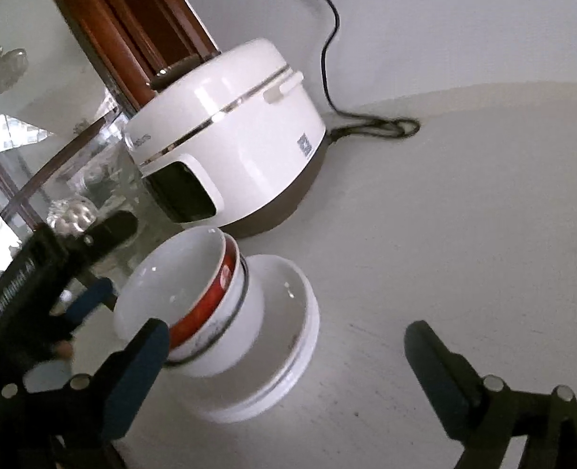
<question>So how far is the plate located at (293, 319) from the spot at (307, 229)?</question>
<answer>Roughly 15.5 cm.</answer>
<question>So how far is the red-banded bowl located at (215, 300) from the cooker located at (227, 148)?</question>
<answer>Roughly 18.2 cm.</answer>
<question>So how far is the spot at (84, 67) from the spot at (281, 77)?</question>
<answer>Roughly 44.8 cm.</answer>
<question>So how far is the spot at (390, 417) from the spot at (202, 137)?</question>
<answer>Roughly 29.3 cm.</answer>
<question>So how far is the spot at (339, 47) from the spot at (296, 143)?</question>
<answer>Roughly 20.1 cm.</answer>
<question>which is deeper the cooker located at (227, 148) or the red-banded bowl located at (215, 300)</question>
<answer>I think the cooker.</answer>
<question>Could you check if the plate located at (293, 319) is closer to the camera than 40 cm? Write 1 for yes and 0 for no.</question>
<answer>1</answer>
